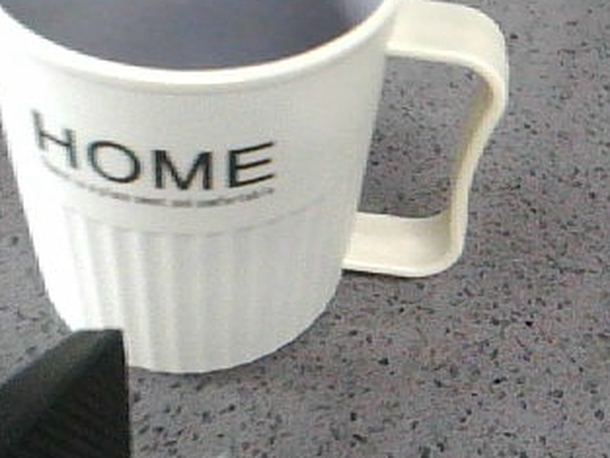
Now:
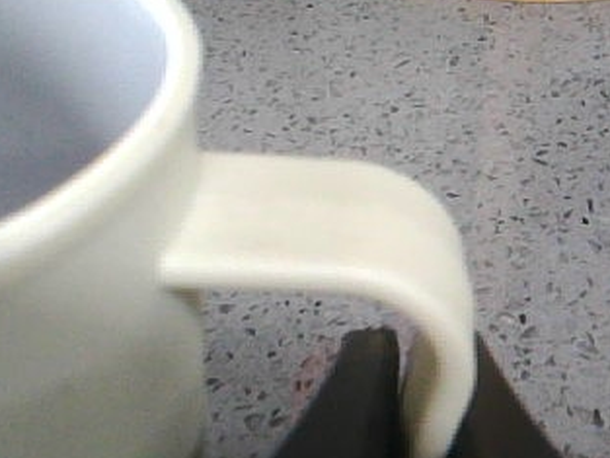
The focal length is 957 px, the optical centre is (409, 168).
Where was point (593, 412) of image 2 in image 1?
out of view
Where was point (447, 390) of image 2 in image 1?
moved
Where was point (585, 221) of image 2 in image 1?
out of view
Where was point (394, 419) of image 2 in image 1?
on the gripper
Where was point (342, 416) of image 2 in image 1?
on the gripper
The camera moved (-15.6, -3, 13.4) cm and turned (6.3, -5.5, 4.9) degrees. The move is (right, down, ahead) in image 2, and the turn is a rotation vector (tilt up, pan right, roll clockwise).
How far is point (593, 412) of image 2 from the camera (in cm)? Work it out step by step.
Match in image 1: out of view, so can't triangulate
Estimated depth ≈ 17.3 cm
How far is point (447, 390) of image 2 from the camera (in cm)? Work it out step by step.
Match in image 1: it moved, so can't triangulate
Estimated depth ≈ 8.5 cm
